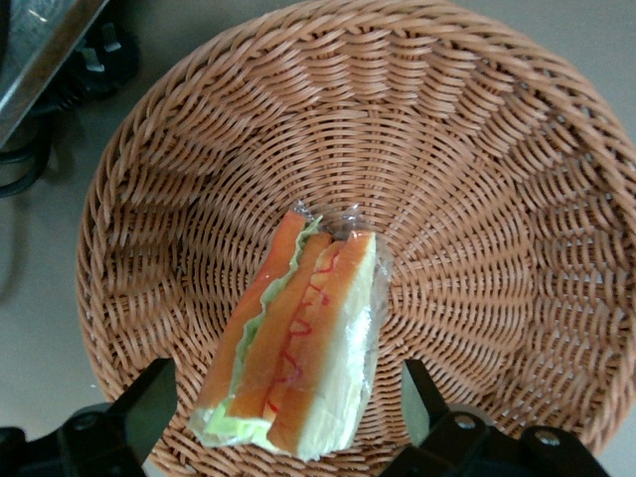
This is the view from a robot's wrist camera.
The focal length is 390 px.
Is it the sandwich @ (297, 343) or the point at (600, 296) that's farther from the camera? Tell me briefly. -> The point at (600, 296) is the more distant one.
Is it the point at (266, 156) or the point at (35, 263) that's farther from the camera? Tell me briefly. -> The point at (35, 263) is the more distant one.
Is it the point at (229, 327) or the point at (350, 77) that's farther from the camera? Tell me briefly. -> The point at (350, 77) is the more distant one.
Report the depth value at the point at (431, 166). Give it in metres. Tell me briefly. -> The camera is 0.214 metres from the point at (431, 166).
What's the depth to the point at (160, 462), in metres? Tell me briefly. -> Roughly 0.218 metres.
